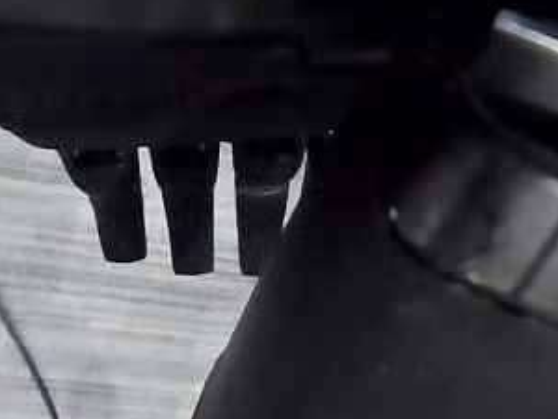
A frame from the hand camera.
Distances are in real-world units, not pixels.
A straight line from pixel (x=8, y=332) to pixel (x=205, y=304) would be 21.4 cm long.
From where the picture was taken, pixel (x=216, y=378) is about 7.7 cm away.
From the viewpoint of this photo, pixel (x=8, y=332) is 56.5 cm away.
The vector from pixel (x=294, y=289) to pixel (x=557, y=235) has a length of 2.5 cm.
A straight line from pixel (x=216, y=378) to pixel (x=155, y=12) would be 4.8 cm long.
From the look of it, pixel (x=294, y=289) is 6.0 cm from the camera.
Of pixel (x=114, y=343) and pixel (x=557, y=235), the camera is farther from pixel (x=114, y=343).
Weighing pixel (x=205, y=304) against pixel (x=155, y=12) for camera distance, the nearer is pixel (x=155, y=12).
